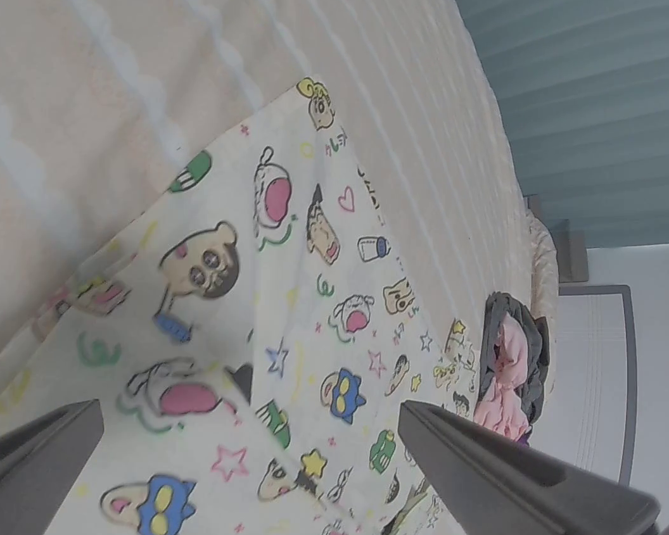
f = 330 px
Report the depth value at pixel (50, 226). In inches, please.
~4.2 in
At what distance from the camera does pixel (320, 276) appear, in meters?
~0.253 m
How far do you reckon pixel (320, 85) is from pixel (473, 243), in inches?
~18.0 in
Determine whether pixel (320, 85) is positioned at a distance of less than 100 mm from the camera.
Nope
